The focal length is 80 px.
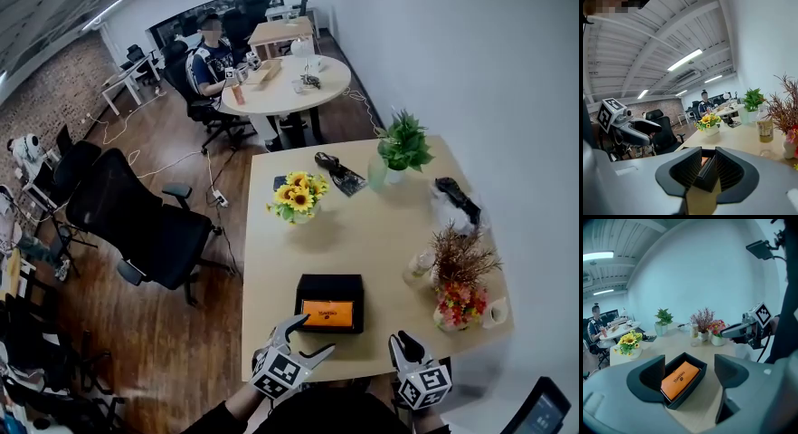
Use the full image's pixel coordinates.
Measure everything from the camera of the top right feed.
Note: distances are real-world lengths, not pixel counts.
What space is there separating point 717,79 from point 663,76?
3.21 metres

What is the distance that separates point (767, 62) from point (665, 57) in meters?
2.91

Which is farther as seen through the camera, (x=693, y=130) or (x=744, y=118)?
(x=693, y=130)

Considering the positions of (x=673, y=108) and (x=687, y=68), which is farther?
(x=673, y=108)

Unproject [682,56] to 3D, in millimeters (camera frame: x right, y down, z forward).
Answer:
(-371, -1926, 2629)

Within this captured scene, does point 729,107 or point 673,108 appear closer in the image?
point 729,107

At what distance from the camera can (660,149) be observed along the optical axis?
4.347ft

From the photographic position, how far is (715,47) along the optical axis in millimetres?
2259

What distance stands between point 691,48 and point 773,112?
2.97 m

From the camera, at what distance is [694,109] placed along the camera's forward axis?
261.9 cm

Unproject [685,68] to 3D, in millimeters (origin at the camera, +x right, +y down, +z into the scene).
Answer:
(-267, -1607, 3034)

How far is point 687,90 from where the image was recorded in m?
5.36

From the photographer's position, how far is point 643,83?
12.119ft

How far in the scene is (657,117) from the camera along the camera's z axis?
1491 mm

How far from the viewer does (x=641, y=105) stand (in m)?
4.64

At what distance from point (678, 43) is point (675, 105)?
4069mm

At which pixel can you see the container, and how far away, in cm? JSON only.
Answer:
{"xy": [706, 178], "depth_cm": 16.2}

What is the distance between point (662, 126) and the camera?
1.45 meters
